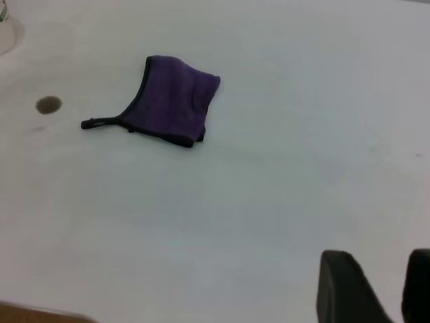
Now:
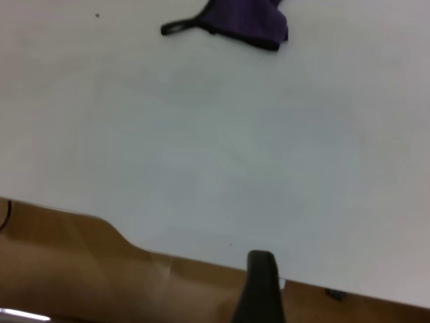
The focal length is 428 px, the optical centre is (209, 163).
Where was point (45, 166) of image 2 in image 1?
[31, 261]
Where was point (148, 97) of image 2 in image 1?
[139, 189]
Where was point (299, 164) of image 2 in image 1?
[294, 248]
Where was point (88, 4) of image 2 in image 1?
[83, 109]
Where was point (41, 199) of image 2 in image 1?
[25, 297]
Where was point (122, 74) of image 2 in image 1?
[114, 168]
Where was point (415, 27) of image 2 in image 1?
[387, 119]
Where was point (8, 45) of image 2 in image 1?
[4, 146]
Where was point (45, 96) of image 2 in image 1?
[36, 192]
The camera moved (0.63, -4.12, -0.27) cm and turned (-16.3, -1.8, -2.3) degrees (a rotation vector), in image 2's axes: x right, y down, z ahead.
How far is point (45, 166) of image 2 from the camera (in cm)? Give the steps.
Match in image 1: (31, 261)
Lens distortion: small
With the camera's turn undone = (31, 261) rotated by (16.3, 1.8, 2.3) degrees = (49, 130)
Disparity in y = 130 - 166 = -36 px
Pixels from centre = 130 - 163 = -33 px
Depth = (focal length * move down - pixels from centre * move ahead) / disparity = (428 * (-4.12) - (-33) * (-0.27)) / (-36) = (-1763.36 - 8.91) / (-36) = -1772.27 / (-36) = 49.2 cm
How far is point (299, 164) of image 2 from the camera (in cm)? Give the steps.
Match in image 1: (294, 248)
Lens distortion: small
With the camera's turn undone = (294, 248) rotated by (16.3, 1.8, 2.3) degrees = (306, 129)
Disparity in y = 129 - 164 = -35 px
Pixels from centre = 129 - 163 = -34 px
Depth = (focal length * move down - pixels from centre * move ahead) / disparity = (428 * (-4.12) - (-34) * (-0.27)) / (-35) = (-1763.36 - 9.18) / (-35) = -1772.54 / (-35) = 50.6 cm
